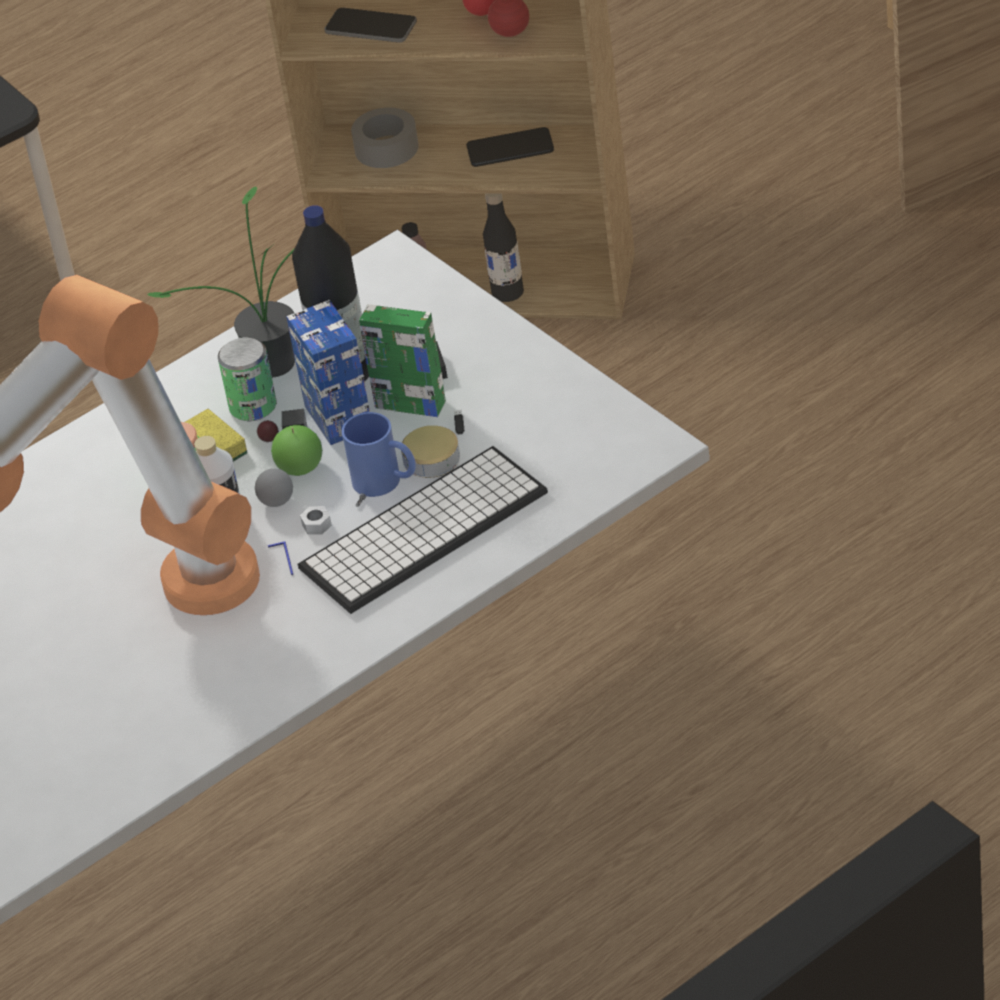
> For this image, determine the depth of the mug located at (373, 454). Answer in feet.
16.4 feet.
> For this image, determine the depth of pixel (685, 905). Answer in feet.
17.1 feet.
> For this image, determine the depth of pixel (675, 213). Answer in feet.
21.2 feet.
